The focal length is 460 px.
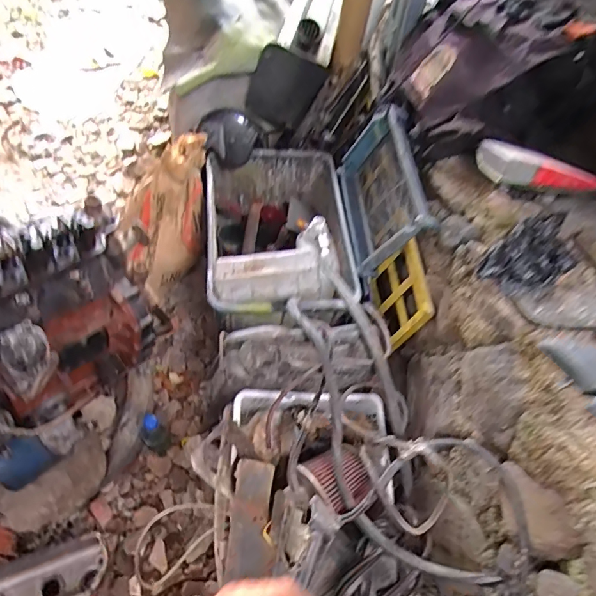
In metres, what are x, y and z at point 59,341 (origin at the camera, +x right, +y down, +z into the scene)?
(-0.533, 0.096, 1.026)

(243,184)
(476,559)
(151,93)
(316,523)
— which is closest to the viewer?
(316,523)

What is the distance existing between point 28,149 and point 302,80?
1164mm

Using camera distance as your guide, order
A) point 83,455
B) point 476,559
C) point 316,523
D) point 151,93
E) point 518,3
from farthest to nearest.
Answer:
point 151,93 > point 518,3 > point 83,455 > point 476,559 > point 316,523

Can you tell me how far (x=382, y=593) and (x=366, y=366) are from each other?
44.0 cm

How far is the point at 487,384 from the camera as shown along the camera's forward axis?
2.921 feet

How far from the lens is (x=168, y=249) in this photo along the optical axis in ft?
4.719

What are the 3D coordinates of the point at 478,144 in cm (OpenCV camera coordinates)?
(43.3, -36.7, 110.3)

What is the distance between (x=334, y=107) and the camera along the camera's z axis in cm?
164.5

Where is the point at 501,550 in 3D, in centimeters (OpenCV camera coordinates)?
(37.0, 46.0, 83.9)

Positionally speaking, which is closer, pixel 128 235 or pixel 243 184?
pixel 128 235

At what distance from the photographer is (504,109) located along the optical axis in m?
1.112

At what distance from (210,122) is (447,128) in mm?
709

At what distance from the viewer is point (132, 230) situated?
3.655 feet

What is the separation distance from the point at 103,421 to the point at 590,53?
150.0 cm

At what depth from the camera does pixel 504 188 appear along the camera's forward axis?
40.20 inches

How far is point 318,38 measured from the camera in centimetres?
155.9

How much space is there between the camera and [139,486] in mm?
1226

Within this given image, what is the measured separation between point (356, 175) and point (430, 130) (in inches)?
12.21

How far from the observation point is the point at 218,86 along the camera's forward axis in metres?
1.529

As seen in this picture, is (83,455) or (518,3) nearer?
(83,455)

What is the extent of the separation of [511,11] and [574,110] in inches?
12.11

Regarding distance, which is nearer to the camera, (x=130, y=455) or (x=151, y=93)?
(x=130, y=455)
